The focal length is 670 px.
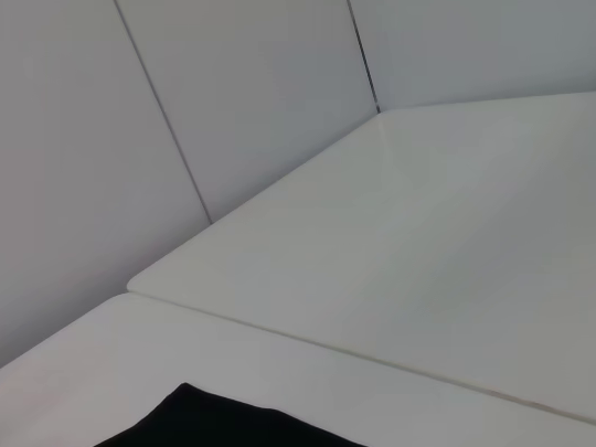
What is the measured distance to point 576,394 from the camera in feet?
1.449

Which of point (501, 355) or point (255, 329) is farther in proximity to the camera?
point (255, 329)

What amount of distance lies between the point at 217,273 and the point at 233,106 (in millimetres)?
308

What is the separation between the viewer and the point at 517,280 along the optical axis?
58.4 cm

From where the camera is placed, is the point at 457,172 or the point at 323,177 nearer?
the point at 457,172

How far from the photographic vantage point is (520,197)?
727 mm

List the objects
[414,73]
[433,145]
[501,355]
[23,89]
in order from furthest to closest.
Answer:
[414,73] > [433,145] > [23,89] > [501,355]

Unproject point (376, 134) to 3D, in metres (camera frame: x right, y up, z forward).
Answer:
(0.130, 0.148, 1.104)

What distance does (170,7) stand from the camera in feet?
3.050

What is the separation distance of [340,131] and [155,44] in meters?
0.365

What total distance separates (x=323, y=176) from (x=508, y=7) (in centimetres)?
35.5

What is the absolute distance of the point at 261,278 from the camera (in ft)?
2.503

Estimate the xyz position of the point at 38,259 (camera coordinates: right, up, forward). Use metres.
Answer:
(-0.329, -0.046, 0.859)

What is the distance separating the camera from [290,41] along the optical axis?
106.4 cm

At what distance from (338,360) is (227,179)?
1.681ft

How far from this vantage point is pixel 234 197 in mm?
1036

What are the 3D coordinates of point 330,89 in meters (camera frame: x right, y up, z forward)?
(0.055, 0.225, 1.129)

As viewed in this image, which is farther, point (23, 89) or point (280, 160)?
point (280, 160)

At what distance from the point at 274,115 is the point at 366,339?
22.17 inches

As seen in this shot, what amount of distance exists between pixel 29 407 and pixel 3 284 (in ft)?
0.700

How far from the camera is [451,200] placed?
0.779 meters

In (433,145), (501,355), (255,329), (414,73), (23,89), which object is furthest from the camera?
(414,73)

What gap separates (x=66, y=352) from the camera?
2.510 feet
